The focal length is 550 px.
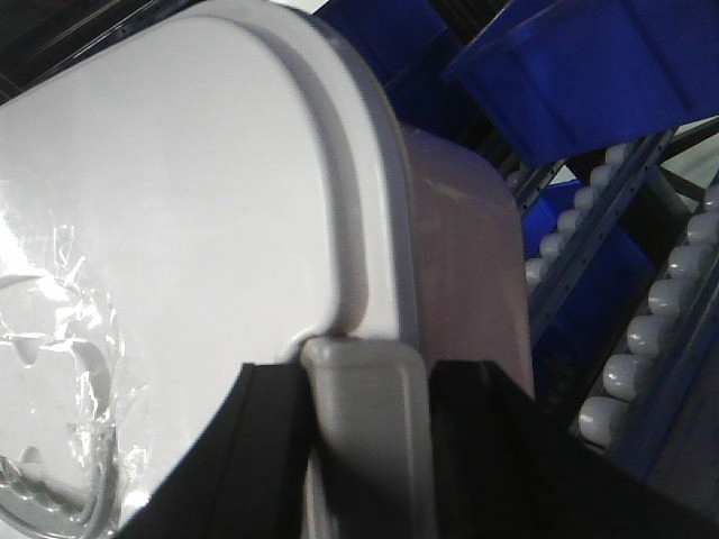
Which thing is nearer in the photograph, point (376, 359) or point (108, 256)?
point (376, 359)

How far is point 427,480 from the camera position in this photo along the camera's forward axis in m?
0.101

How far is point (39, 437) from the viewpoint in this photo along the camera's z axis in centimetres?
18.1

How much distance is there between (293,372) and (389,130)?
0.053 meters

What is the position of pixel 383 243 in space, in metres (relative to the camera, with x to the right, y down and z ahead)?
(0.005, -0.002, 0.116)

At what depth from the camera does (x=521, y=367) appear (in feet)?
0.517

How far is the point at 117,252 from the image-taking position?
0.503 feet

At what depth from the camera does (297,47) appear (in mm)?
122

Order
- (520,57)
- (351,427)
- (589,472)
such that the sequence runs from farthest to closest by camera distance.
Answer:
(520,57) > (351,427) > (589,472)

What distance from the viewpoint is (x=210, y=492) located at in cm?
7.2

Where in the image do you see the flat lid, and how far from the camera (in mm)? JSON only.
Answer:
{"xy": [192, 191], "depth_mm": 132}

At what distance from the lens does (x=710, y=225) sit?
0.515 metres

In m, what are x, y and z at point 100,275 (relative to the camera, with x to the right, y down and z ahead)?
(-0.073, 0.007, 0.158)

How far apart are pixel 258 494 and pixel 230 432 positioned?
0.62 inches

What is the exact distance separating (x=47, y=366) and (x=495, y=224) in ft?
0.470

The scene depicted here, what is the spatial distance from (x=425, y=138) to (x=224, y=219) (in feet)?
0.174

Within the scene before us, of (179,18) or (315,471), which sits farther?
(179,18)

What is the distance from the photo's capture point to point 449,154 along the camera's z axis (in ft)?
0.481
